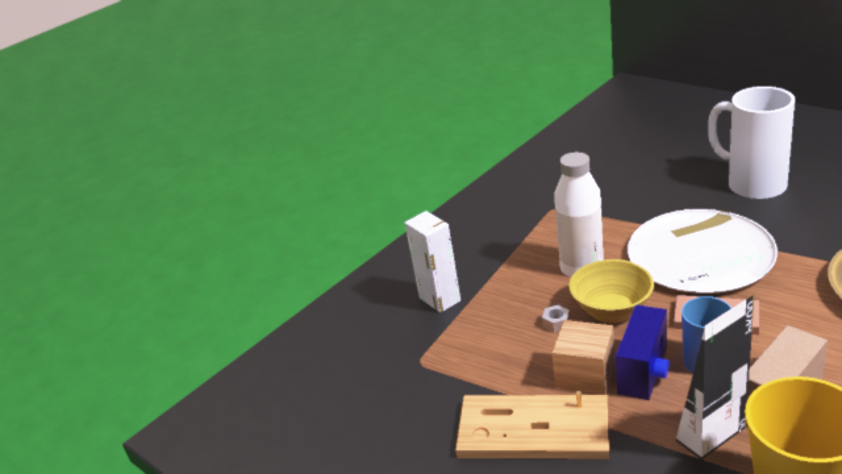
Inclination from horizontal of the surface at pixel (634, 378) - 90°
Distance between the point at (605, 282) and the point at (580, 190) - 4 inches
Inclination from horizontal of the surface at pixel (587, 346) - 0°
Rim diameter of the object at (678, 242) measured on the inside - 6 inches
